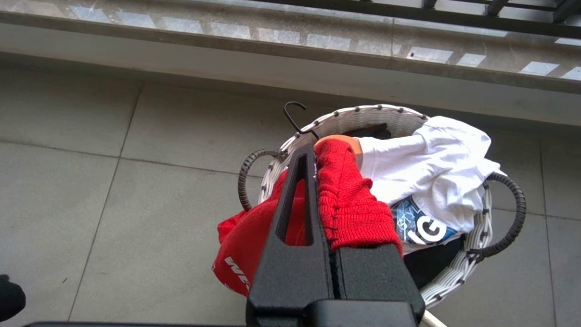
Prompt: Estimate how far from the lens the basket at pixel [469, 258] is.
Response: around 48.2 cm

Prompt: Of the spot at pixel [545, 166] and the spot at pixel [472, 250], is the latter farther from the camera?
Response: no

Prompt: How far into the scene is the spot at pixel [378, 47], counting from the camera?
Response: around 68.0 cm

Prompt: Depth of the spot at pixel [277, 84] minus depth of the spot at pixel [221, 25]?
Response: around 14.9 cm

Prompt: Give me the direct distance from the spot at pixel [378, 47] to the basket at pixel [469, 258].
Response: around 45.5 cm

